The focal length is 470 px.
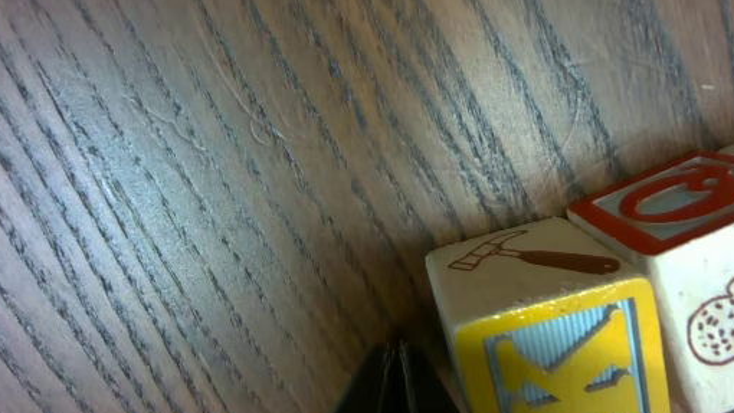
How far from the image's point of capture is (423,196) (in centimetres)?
9.2

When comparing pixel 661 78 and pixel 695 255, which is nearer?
pixel 695 255

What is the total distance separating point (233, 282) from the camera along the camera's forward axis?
9.7 centimetres

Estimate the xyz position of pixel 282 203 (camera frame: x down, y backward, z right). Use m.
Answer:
(-0.001, -0.093, -0.016)

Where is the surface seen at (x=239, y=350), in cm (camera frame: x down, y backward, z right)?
(3.1, -10.1, -2.7)

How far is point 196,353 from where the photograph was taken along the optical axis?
101 mm

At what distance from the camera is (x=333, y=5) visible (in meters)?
0.083

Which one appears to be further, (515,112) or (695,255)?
(515,112)

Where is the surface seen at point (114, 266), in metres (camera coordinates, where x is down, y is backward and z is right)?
(0.012, -0.097, -0.051)

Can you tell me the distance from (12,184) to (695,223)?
12.0cm

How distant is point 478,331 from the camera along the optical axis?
6.7 cm

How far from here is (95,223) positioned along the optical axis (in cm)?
9.4

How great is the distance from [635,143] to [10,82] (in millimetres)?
118

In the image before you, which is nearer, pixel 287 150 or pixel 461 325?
pixel 461 325

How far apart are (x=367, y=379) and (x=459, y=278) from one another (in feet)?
0.074

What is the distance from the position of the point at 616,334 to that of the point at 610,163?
1.52 inches

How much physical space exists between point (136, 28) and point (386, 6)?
0.045m

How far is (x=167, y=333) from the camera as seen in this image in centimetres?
10.0

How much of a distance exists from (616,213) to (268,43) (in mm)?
69

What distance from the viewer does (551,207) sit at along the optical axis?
0.304 feet

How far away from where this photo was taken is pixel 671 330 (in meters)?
0.066
